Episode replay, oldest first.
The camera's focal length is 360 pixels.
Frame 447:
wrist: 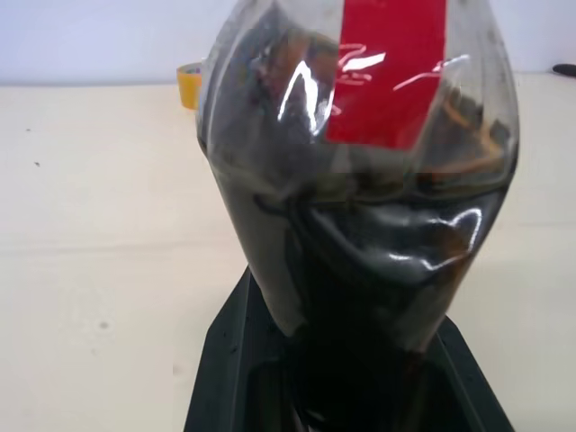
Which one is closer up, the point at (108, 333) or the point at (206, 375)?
The point at (206, 375).
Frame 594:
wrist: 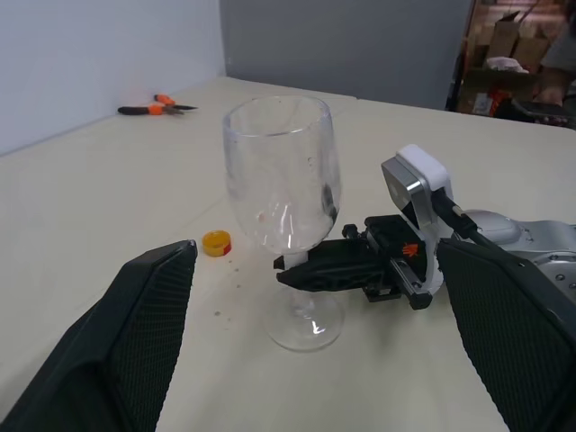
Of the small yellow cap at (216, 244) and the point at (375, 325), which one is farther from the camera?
The small yellow cap at (216, 244).
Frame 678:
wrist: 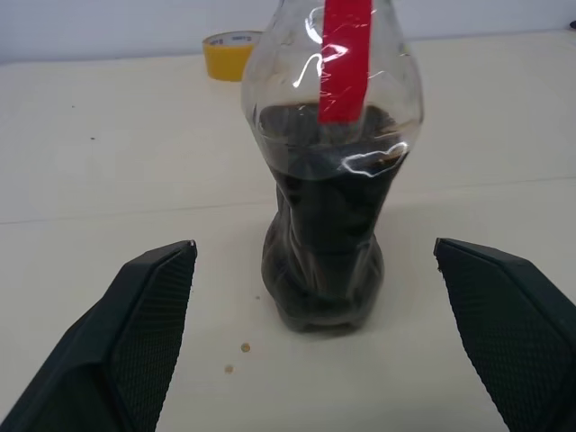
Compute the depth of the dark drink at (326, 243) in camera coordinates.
About 11.3 centimeters.
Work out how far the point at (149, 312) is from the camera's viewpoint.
About 6.9 centimeters.
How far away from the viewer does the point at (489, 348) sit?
About 7.7 centimeters.
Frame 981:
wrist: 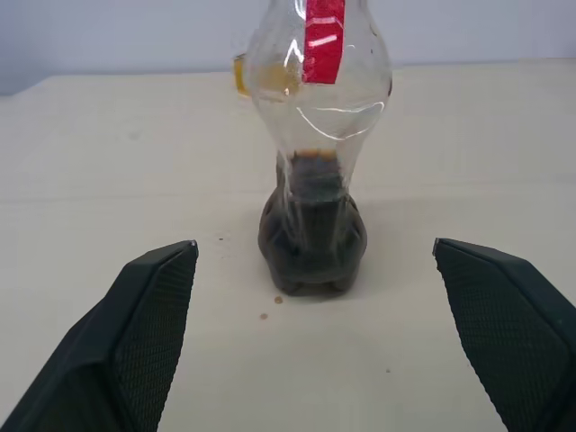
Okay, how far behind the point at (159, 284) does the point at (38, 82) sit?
About 43.1 centimeters.
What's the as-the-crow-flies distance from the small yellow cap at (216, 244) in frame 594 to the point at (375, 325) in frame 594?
About 17.2 centimeters.
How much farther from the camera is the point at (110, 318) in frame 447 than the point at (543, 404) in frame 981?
8.8 centimeters.
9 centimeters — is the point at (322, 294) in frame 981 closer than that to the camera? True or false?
False.
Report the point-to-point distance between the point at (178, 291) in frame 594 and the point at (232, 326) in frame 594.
About 21.8 centimeters.
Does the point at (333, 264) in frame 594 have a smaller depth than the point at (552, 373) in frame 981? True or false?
False.
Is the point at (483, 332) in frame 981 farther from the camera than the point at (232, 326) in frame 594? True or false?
False.
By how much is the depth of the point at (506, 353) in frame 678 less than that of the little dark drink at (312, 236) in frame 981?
8.3 centimeters.
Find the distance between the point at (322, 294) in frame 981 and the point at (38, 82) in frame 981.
About 55.3 centimeters.
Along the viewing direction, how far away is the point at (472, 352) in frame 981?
About 8.3 centimeters.
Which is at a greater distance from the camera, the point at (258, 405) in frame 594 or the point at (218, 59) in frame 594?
The point at (218, 59) in frame 594.
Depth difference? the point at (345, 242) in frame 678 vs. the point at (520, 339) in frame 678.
About 4.5 centimeters.
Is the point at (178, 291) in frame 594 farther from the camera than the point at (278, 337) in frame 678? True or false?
False.
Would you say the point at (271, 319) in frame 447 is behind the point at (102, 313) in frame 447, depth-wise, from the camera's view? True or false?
False.
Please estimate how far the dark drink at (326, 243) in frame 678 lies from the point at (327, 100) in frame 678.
About 4.7 centimeters.
